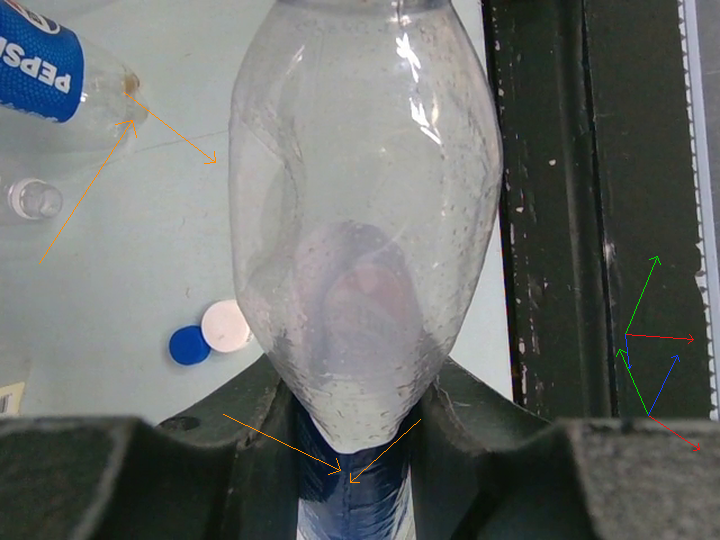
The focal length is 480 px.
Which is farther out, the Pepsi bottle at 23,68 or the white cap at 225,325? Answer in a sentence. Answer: Seen from the camera, of the Pepsi bottle at 23,68 and the white cap at 225,325 the further one is the white cap.
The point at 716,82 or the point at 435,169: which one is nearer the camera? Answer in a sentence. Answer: Out of the point at 716,82 and the point at 435,169, closest to the camera is the point at 435,169.
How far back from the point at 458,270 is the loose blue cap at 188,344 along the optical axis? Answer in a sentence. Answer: The extra depth of the loose blue cap at 188,344 over the point at 458,270 is 11.7 inches.
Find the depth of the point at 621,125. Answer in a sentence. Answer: The point at 621,125 lies at roughly 12.5 inches from the camera.
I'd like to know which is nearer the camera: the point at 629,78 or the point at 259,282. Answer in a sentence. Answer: In the comparison between the point at 629,78 and the point at 259,282, the closer to the camera is the point at 259,282.
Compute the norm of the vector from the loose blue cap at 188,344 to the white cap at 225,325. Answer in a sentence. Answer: The 3D distance between the loose blue cap at 188,344 and the white cap at 225,325 comes to 1.4 inches.
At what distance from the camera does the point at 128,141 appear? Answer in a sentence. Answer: Relative to the camera, the point at 128,141 sits at a depth of 15.6 inches.
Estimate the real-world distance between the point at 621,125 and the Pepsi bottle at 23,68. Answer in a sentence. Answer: The real-world distance between the point at 621,125 and the Pepsi bottle at 23,68 is approximately 14.8 inches.
